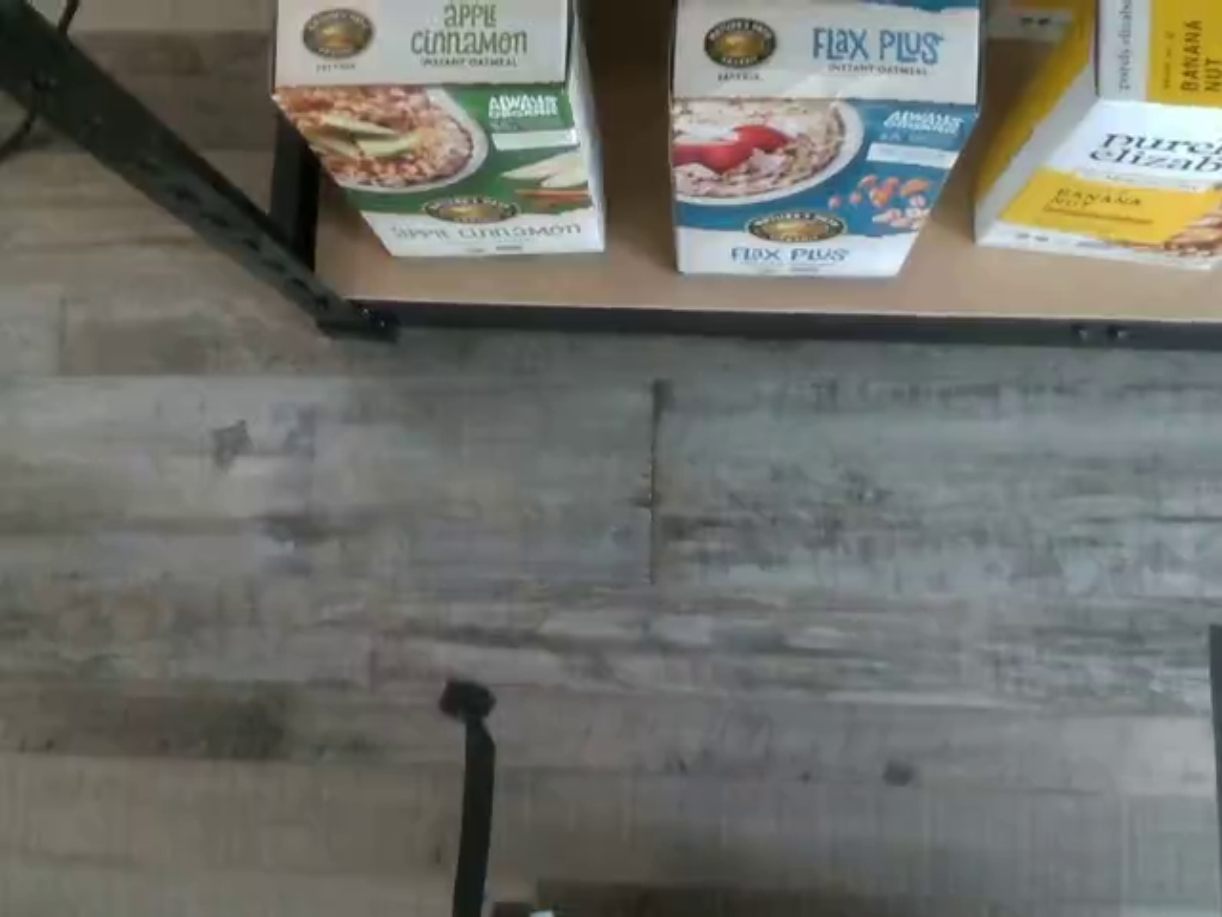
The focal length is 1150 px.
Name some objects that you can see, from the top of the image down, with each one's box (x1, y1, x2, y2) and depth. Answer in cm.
1. blue oatmeal box: [672, 0, 981, 277]; 49.6 cm
2. yellow white box: [976, 0, 1222, 269]; 50.4 cm
3. green oatmeal box: [273, 0, 605, 256]; 50.1 cm

